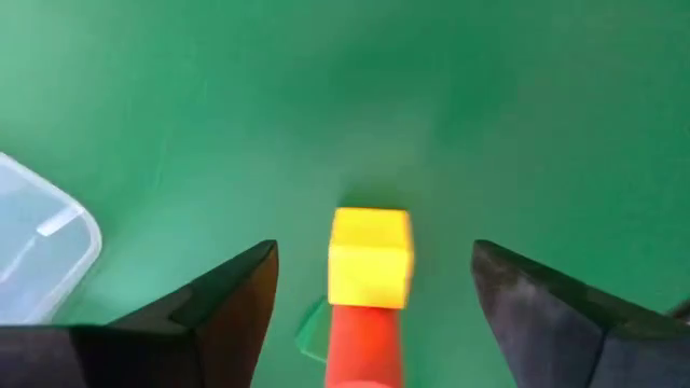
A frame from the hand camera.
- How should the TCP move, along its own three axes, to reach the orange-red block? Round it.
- left 0 centimeters / down 3 centimeters / back 0 centimeters
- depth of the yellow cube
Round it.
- 12 centimeters
